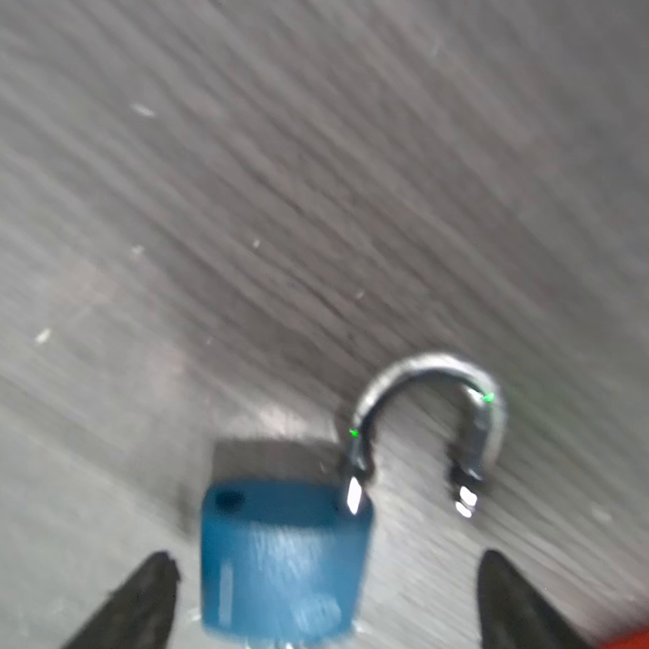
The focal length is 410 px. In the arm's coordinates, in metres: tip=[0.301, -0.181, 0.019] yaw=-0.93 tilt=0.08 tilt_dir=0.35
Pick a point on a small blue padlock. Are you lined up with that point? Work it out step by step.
Small blue padlock: at (286, 533)
Going straight down, the gripper lands at: (317, 580)
Gap right in the picture ≈ -0.006 m
Gap up in the picture ≈ 0.016 m
Picture right, in the arm's axes = (cos(yaw), sin(yaw)) = (cos(-0.93), sin(-0.93)) = (0.598, -0.802)
Picture up, in the arm's axes = (-sin(yaw), cos(yaw)) = (0.802, 0.598)
Move = gap right × picture right + gap up × picture up = -0.006 × (0.598, -0.802) + 0.016 × (0.802, 0.598) = (0.009, 0.014) m
Target = tip + move = (0.301, -0.181) + (0.009, 0.014) = (0.310, -0.167) m
Distance to move = √(0.009² + 0.014²) = 0.017 m
Lined up (within 0.02 m)? 0.017 < 0.02, so yes
